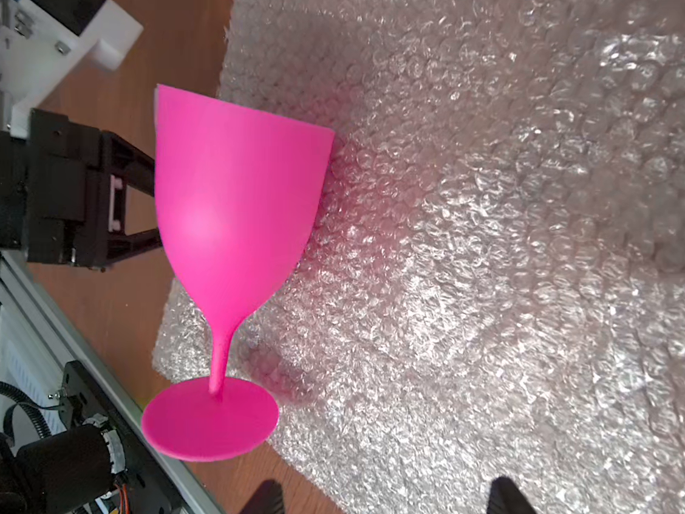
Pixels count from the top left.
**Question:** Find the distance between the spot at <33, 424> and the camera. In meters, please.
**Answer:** 0.47 m

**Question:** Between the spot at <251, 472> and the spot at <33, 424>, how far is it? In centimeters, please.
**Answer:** 32 cm

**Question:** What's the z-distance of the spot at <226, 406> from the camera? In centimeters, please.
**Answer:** 24 cm

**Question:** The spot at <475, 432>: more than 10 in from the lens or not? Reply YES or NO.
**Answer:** NO

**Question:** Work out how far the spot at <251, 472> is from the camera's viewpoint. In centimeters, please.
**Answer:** 29 cm

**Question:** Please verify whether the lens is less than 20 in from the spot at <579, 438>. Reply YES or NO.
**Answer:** YES

